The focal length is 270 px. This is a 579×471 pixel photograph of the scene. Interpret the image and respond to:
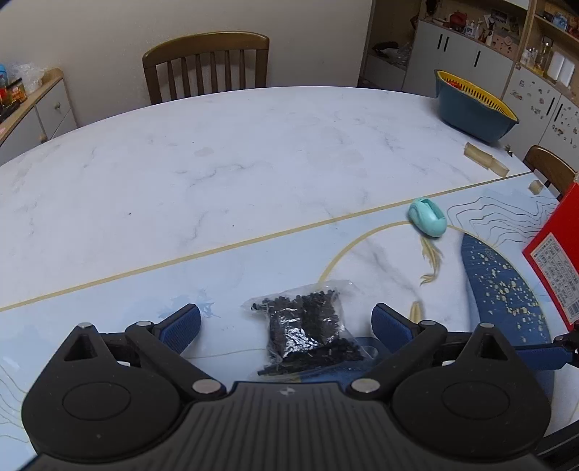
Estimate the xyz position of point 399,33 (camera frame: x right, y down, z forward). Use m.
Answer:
(1.203, -2.220, 2.066)

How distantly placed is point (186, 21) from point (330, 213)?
3.195ft

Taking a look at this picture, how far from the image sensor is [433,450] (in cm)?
3.4

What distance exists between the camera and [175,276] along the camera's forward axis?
17.8 cm

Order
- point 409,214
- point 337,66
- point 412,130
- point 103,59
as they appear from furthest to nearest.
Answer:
point 337,66
point 103,59
point 412,130
point 409,214

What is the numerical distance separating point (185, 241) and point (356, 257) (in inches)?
5.14

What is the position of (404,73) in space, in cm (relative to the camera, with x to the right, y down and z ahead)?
(113.6, -163.2, 208.1)

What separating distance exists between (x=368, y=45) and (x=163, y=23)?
2.584 metres

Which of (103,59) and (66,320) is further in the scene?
(103,59)

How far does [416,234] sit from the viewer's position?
219 mm

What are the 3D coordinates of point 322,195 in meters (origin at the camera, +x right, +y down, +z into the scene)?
(0.032, -0.041, 0.239)

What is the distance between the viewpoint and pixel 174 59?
2.414 ft

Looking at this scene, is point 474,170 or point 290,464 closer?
point 290,464

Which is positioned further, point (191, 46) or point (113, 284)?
point (191, 46)

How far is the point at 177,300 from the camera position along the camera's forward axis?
16.7 centimetres

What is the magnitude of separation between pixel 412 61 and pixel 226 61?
80.08 inches

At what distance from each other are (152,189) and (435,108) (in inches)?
20.88

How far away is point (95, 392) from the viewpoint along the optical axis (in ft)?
0.154

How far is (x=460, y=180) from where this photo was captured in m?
0.284

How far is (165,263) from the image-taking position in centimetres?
18.4

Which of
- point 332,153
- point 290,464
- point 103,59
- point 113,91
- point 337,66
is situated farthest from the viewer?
point 337,66

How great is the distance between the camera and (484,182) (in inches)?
11.58

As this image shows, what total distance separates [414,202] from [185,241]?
0.195m
